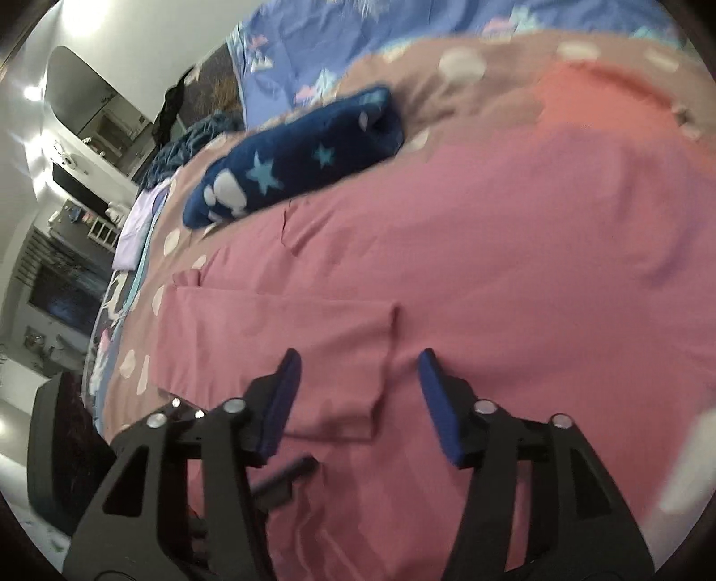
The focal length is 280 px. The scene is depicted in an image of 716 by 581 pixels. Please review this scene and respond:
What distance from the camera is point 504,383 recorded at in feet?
0.32

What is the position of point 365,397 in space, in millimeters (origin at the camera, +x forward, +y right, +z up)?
(134, 4, -59)

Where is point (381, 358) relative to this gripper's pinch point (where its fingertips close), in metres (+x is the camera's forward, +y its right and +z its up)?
(0.009, 0.011, -0.002)

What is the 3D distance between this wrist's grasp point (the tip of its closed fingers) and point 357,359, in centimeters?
1.8

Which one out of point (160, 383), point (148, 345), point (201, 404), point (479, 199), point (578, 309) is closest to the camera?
point (578, 309)

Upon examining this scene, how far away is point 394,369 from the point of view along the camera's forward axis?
0.430 ft

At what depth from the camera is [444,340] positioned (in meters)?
0.12

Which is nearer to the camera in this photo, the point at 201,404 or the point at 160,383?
the point at 201,404

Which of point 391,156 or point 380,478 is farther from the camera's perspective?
point 391,156

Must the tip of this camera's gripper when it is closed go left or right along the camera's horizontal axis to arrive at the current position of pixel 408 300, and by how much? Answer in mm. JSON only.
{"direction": "right", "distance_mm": 26}

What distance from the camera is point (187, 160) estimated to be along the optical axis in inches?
32.58

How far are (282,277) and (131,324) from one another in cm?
57.5

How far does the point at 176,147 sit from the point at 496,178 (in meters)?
1.20

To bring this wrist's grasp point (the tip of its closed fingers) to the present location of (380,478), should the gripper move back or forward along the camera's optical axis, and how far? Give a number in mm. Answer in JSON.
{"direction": "back", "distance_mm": 20}

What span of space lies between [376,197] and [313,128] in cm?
13.5

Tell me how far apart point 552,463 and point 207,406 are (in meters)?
0.24

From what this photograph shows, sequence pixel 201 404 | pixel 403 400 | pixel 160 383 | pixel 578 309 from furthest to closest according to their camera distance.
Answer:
pixel 160 383
pixel 201 404
pixel 403 400
pixel 578 309

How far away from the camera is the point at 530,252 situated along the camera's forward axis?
0.380 feet

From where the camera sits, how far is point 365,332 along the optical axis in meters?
0.15

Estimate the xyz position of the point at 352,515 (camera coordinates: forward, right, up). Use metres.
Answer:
(0.104, -0.003, -0.120)

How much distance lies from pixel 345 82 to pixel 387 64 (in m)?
0.10

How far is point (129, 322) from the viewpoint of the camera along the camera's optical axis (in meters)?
0.51

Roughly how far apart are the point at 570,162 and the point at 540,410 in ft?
0.45

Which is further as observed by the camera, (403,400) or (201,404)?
(201,404)

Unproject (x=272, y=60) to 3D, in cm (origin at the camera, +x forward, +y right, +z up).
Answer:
(67.0, -29.0, 75.5)

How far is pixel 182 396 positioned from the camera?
8.61 inches

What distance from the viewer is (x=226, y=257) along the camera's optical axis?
299 millimetres
